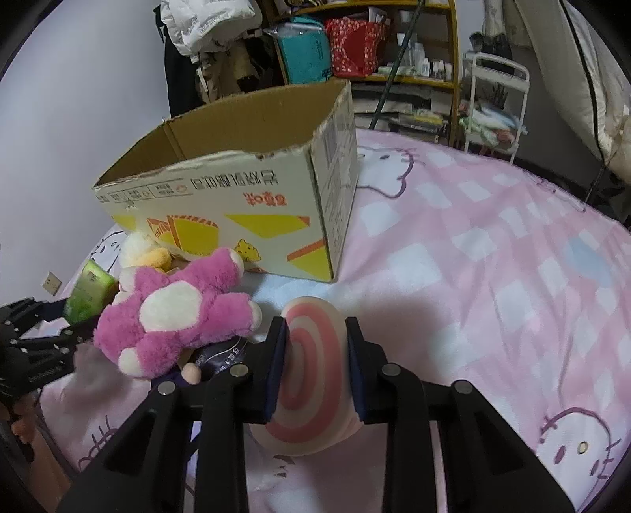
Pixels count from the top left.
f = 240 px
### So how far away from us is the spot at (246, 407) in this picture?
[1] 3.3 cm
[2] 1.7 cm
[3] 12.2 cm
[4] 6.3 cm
4

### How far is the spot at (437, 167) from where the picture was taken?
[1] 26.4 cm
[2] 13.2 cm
1

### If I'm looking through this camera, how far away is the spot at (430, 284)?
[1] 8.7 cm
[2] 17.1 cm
2

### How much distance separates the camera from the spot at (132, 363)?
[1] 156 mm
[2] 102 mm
2

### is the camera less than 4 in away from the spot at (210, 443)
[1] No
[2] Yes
2

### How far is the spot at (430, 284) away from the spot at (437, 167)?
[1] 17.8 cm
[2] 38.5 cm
1

